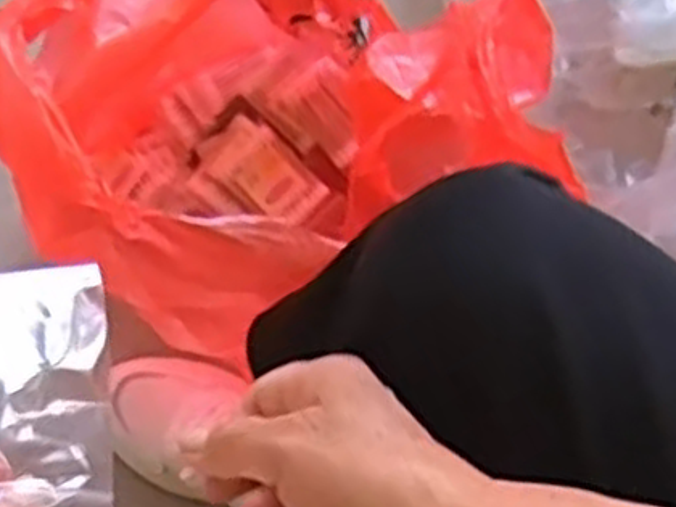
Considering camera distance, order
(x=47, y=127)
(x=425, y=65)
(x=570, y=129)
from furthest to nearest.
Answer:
1. (x=570, y=129)
2. (x=425, y=65)
3. (x=47, y=127)

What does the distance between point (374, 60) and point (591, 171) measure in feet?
0.593

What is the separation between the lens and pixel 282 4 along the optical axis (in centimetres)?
81.9

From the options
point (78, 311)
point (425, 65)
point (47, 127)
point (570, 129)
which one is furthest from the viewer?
point (570, 129)

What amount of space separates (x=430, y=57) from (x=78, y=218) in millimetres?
250

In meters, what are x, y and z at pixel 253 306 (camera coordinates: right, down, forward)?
(-0.051, 0.032, 0.660)

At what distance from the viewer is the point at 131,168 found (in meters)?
0.854

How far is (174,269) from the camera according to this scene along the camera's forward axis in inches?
25.36

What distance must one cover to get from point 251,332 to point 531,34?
254 millimetres

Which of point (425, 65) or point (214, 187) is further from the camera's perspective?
point (214, 187)

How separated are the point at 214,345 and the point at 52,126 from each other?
0.616 ft

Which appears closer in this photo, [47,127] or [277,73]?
[47,127]

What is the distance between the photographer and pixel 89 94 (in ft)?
2.212

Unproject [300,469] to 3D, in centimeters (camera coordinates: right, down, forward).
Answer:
(-1.2, 6.9, 35.3)

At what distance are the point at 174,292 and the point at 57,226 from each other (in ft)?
0.267

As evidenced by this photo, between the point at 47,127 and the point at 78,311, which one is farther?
the point at 47,127

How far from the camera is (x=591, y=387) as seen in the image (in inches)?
14.51

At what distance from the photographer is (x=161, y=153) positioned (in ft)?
2.846

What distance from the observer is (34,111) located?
60.9 cm

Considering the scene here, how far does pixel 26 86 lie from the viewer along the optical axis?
2.000 feet

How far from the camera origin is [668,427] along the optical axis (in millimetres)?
362

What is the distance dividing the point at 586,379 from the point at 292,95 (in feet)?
1.691

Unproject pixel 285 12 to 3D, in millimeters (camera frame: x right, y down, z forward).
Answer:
(-40, -181, 821)
